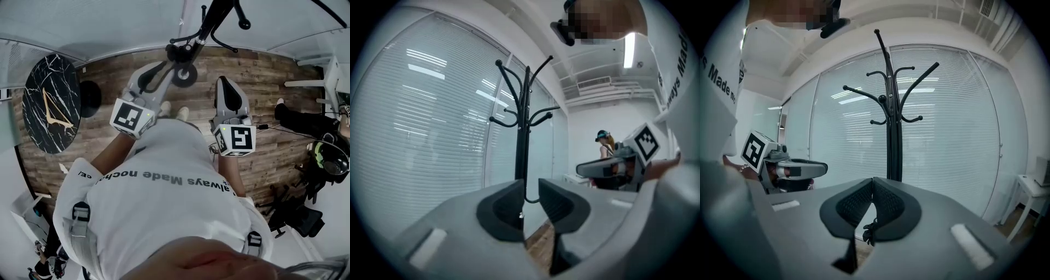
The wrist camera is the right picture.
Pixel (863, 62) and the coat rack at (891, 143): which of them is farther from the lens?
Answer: pixel (863, 62)
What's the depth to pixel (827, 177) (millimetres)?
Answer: 871 mm
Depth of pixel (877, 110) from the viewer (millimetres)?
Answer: 718 mm
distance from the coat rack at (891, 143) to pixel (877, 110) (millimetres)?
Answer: 496 mm
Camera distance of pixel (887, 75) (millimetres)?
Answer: 334 mm
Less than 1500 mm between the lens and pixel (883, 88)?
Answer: yes
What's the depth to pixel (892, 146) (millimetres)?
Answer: 301 mm
